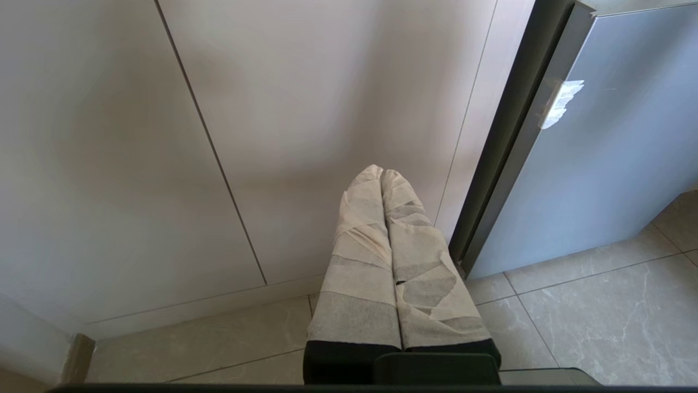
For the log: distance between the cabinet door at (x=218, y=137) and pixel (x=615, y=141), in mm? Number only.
743
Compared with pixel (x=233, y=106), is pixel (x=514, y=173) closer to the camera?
no
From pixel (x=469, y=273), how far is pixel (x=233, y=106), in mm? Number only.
787
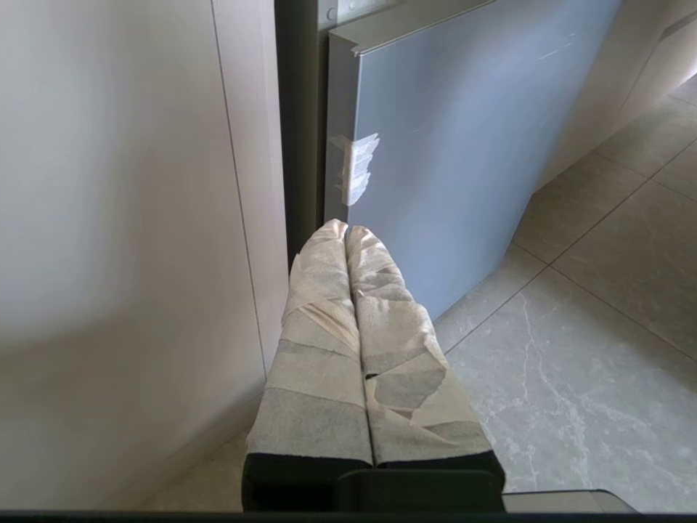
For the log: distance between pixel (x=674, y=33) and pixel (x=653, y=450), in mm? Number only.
1110
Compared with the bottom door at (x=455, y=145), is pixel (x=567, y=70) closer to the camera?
no
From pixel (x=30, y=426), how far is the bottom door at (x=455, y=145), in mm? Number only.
652
